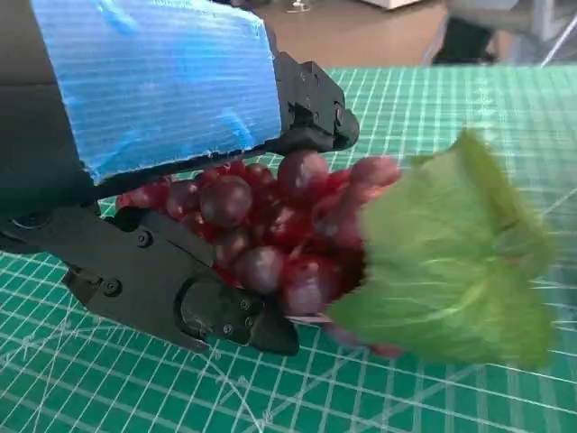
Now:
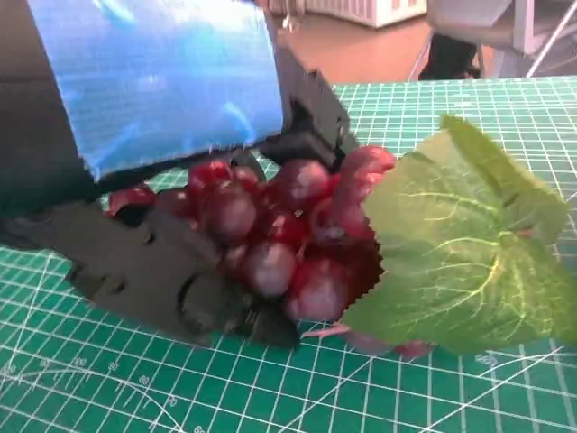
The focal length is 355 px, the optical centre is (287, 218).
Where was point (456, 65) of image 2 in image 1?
[472, 49]
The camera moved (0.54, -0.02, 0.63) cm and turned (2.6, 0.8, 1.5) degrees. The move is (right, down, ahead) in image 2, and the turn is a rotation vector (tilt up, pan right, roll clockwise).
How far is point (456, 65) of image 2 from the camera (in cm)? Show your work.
Same point in image 1: (472, 49)
Lens distortion: small
Without the rotation = (472, 49) rotated by (-2.6, -0.8, -1.5) degrees = (458, 65)
Parallax in x = 458 - 456 = 2 px, too small to triangulate
Estimated depth ≈ 169.3 cm
